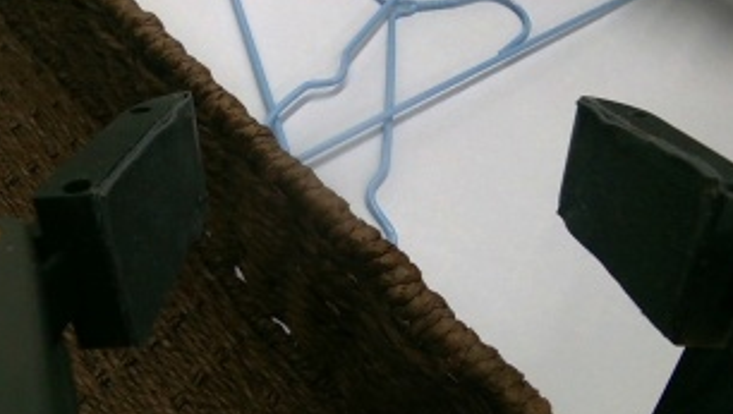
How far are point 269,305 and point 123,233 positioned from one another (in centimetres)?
13.8

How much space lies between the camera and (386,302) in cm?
12.2

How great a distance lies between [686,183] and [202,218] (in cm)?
8.8

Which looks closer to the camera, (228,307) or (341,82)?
(228,307)

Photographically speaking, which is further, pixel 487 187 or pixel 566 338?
pixel 487 187

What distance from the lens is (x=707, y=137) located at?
34.4 centimetres

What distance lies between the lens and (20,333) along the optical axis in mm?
56

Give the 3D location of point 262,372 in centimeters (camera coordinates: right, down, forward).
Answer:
(-4.2, 6.6, 21.3)

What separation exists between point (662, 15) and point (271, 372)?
15.55 inches

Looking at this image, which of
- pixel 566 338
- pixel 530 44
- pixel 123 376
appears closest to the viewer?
pixel 123 376

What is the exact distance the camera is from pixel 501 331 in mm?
248

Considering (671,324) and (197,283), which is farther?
(197,283)

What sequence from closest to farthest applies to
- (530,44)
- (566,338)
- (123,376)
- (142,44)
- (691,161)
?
1. (691,161)
2. (142,44)
3. (123,376)
4. (566,338)
5. (530,44)

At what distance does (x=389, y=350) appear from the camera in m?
0.135

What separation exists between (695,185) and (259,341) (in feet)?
0.588

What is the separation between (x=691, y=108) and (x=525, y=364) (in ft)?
0.762

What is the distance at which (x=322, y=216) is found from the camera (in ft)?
0.404

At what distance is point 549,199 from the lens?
292 millimetres

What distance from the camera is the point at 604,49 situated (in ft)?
1.207

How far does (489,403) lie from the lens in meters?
0.113

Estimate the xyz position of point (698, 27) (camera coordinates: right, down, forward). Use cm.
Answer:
(26.1, -14.1, 40.4)

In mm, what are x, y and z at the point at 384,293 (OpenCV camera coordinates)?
(4, 19, 120)

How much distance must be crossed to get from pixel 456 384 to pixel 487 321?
136 millimetres
